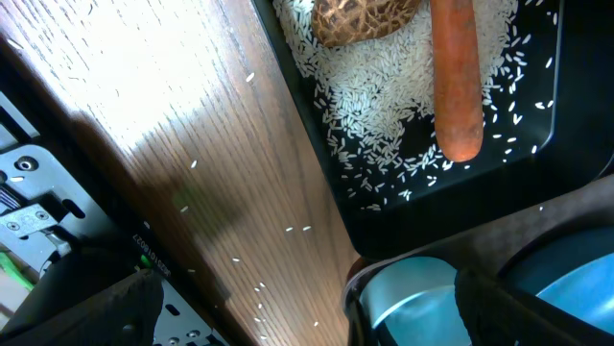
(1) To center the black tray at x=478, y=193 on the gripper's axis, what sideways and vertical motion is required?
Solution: 0.133 meters right / 0.049 meters down
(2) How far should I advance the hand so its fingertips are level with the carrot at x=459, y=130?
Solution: 0.115 meters
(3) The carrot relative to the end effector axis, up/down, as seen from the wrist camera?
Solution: 0.012 meters up
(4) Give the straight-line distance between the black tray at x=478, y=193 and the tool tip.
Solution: 0.200 meters
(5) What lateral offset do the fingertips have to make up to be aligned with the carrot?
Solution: 0.093 meters right
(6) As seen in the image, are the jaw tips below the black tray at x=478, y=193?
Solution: yes
